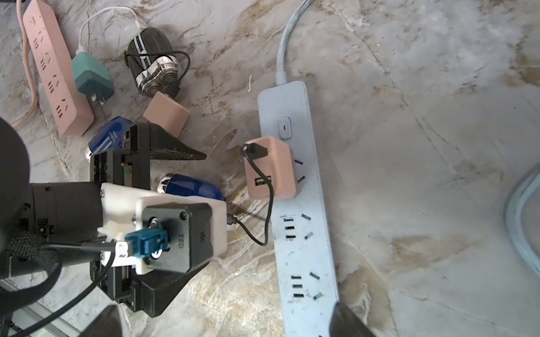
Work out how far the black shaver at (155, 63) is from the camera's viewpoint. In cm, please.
27.7 centimeters

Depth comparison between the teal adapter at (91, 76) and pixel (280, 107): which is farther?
The teal adapter at (91, 76)

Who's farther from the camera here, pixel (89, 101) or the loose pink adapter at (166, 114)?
Pixel (89, 101)

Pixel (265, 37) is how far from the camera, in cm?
28.5 centimeters

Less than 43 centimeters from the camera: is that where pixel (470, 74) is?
Yep

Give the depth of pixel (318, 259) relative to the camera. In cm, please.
21.9 centimeters

